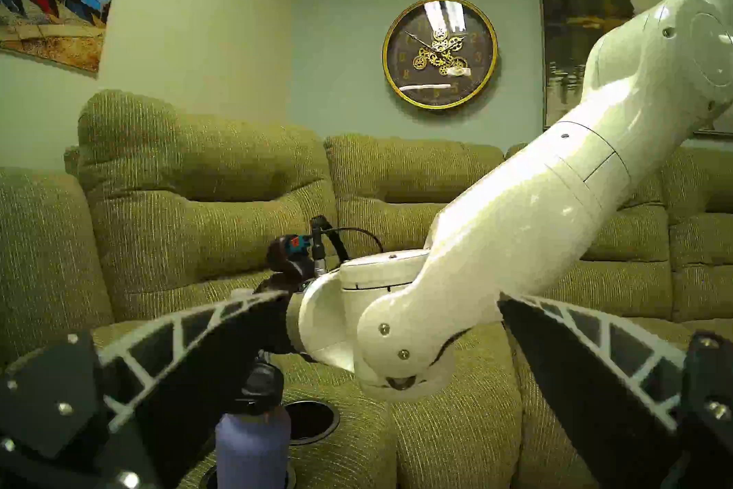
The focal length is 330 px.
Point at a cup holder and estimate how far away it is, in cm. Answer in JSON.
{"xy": [314, 419], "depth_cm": 46.1}
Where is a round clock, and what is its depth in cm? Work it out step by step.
Location: (439, 47)
Edge pixels: (382, 53), (497, 53)
Span in the image = 497 - 382 = 115 px
Actual span: about 59.1 cm
Depth = focal length * actual span / span in the image = 330 * 59.1 / 115 = 169.6 cm
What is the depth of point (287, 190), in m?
1.05
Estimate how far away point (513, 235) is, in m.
0.21
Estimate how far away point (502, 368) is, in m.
0.75
